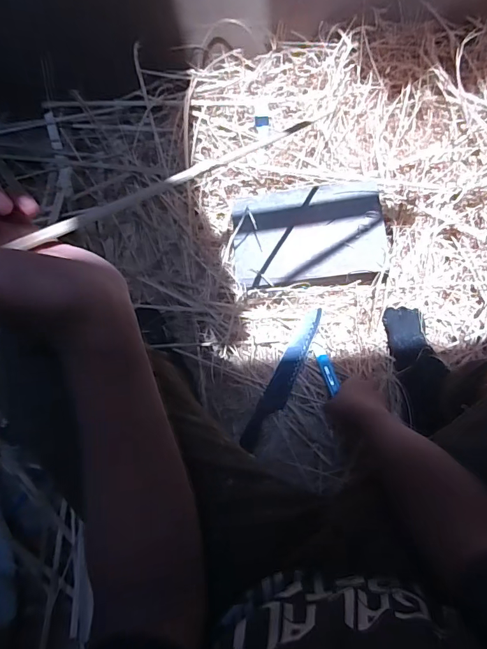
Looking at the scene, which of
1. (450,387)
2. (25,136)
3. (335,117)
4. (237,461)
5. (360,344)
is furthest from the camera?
(25,136)

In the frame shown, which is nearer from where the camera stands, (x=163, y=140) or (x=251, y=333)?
(x=251, y=333)

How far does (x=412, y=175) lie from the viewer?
83.9cm

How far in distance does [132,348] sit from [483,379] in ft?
1.709

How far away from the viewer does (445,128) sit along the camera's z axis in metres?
0.845

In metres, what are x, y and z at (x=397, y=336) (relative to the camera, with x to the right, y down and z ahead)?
(0.288, 0.026, 0.758)

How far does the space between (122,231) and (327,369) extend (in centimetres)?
51.3

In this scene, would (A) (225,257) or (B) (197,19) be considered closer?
(A) (225,257)

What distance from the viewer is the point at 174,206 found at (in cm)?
87.3

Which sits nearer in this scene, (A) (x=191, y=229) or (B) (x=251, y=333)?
(B) (x=251, y=333)

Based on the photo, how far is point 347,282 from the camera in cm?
75.5

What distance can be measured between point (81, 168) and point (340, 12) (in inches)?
23.85

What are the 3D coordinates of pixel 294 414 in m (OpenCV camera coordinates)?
(0.093, 0.163, 0.727)

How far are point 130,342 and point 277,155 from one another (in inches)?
27.51

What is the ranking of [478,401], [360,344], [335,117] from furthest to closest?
[335,117] > [360,344] > [478,401]

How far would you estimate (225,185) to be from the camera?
902 mm

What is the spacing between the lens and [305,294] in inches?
31.56

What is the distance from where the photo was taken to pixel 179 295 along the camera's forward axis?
0.828m

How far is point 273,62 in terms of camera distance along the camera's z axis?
36.79 inches

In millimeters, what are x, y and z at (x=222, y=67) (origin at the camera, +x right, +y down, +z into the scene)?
(-41, -547, 965)

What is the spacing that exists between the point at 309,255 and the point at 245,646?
0.620 meters

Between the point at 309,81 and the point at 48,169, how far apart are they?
1.932 ft

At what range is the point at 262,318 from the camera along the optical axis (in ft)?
2.564
